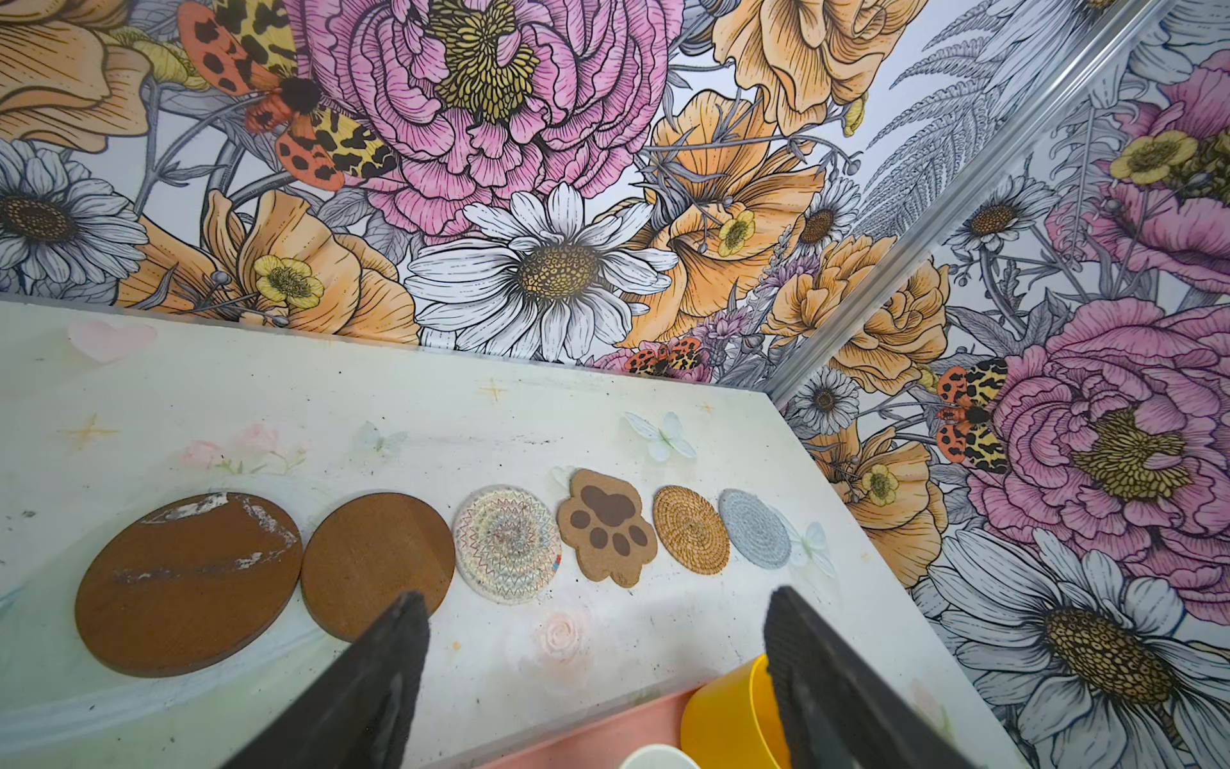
Looking at the whitish woven round at pixel x=507, y=545, how wide is it? Report lengths in cm. No need to be exact. 10 cm
Which one is closer up, the grey-blue woven round at pixel x=754, y=529 or the smooth brown disc at pixel x=186, y=585? the smooth brown disc
How far from the camera would you say the tan rattan coil at pixel x=691, y=529 is? Report lengths in cm. No need to be exact. 52 cm
closest to cam between the plain brown disc at pixel x=376, y=559 and the table at pixel x=399, y=427? the plain brown disc
What is the distance between the camera and the whitish woven round at pixel x=507, y=545? Report lengths in cm. No need to be exact. 40 cm
